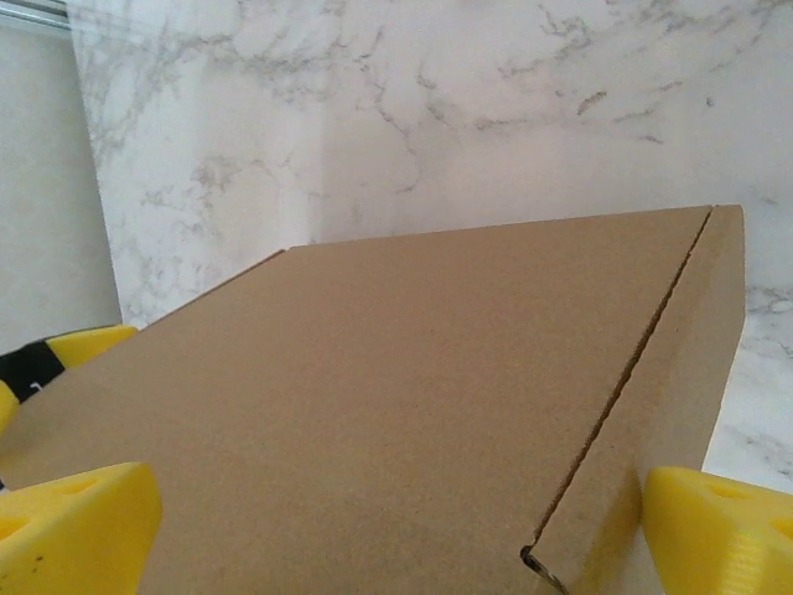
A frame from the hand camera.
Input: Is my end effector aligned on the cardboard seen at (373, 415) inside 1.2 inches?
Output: yes
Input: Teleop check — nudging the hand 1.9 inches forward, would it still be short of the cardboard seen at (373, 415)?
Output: no
